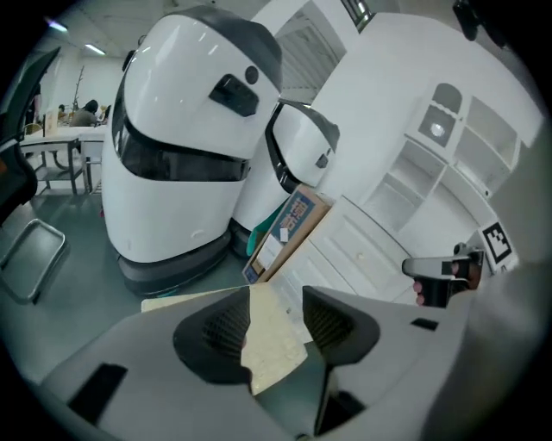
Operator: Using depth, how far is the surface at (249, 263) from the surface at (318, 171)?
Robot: 76.6 cm
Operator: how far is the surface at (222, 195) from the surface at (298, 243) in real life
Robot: 38.6 cm
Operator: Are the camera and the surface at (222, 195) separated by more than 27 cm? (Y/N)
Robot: Y
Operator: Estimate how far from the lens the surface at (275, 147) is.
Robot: 66.6 cm
